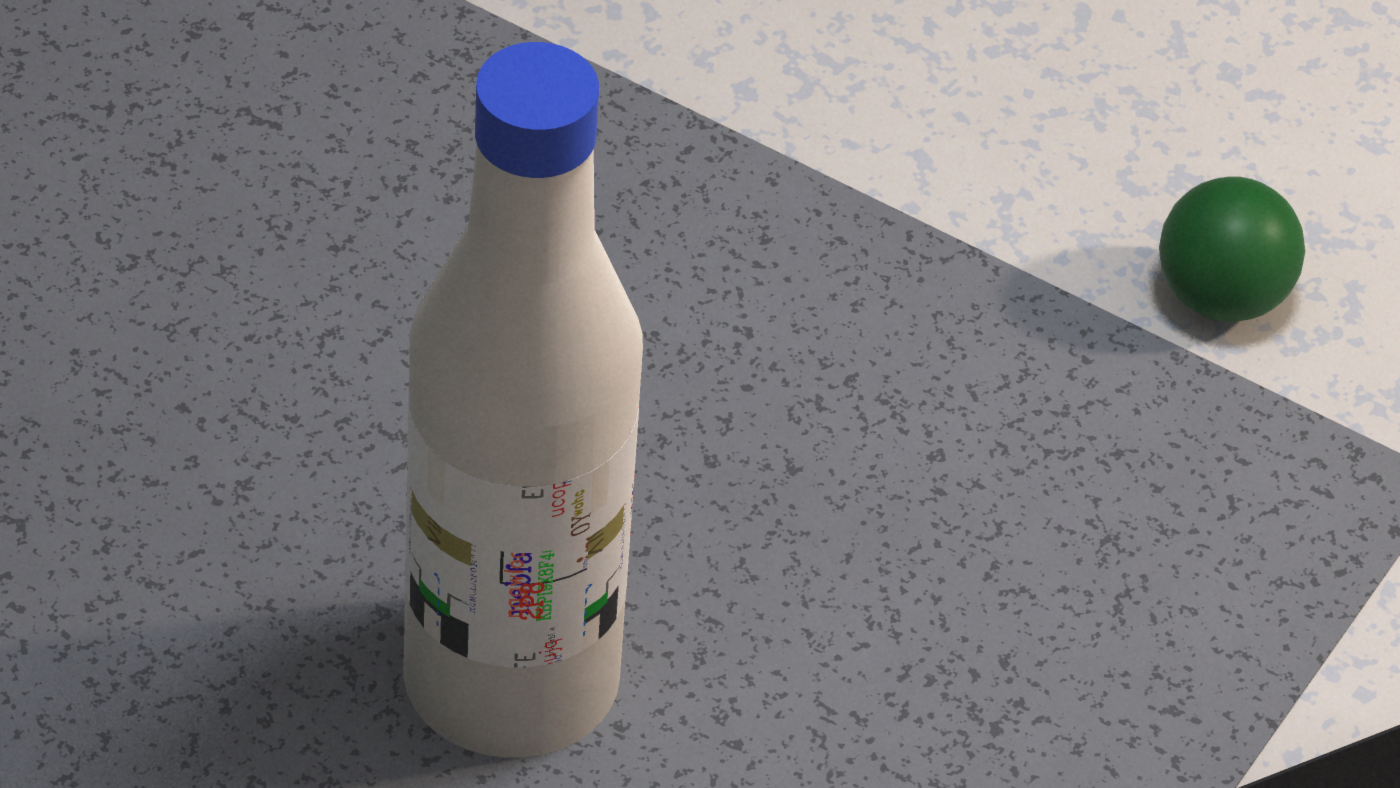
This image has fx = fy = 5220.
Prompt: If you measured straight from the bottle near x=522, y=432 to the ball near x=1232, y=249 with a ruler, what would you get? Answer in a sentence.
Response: In the real scene, the bottle near x=522, y=432 and the ball near x=1232, y=249 are separated by 28 cm, point to point.

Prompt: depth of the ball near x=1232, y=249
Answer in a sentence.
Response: The estimated depth of the ball near x=1232, y=249 from the camera is 152 cm.

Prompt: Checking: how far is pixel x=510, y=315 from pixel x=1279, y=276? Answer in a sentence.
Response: The estimated distance from pixel x=1279, y=276 to pixel x=510, y=315 is 31 cm.

